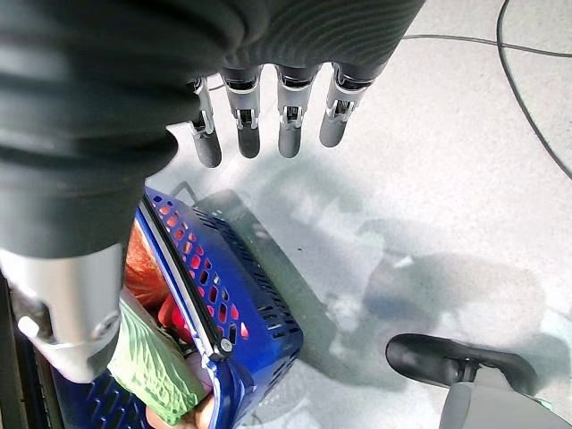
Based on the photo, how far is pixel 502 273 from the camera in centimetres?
45.5

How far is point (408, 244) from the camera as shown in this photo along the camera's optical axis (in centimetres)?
51.8

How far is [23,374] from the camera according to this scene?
1.214 ft

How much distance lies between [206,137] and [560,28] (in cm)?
67.1

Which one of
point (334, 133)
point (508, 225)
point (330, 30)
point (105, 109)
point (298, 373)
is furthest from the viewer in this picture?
point (298, 373)

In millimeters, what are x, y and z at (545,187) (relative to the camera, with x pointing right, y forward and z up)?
(430, 448, 63)

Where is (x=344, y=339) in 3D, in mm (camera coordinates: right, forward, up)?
(137, 538, -210)

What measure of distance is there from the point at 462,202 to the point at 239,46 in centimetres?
54.2

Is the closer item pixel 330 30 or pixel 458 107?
pixel 330 30

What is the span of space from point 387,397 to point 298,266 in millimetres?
275

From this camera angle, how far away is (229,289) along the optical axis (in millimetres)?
323

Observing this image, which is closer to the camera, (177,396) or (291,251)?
(177,396)

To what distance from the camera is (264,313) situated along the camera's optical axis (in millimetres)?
352

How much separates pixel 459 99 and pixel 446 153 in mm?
102

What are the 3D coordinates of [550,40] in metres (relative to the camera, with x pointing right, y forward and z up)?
(0.470, 0.469, 0.314)

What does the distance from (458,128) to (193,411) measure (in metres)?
0.62

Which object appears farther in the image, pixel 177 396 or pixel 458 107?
pixel 458 107

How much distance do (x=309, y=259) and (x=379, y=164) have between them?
234 mm

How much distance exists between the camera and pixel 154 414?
0.39 m

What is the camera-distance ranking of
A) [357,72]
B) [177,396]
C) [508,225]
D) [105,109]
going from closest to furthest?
1. [105,109]
2. [357,72]
3. [177,396]
4. [508,225]

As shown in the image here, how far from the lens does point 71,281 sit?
0.06 meters

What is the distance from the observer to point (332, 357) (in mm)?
543

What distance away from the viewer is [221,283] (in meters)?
0.32
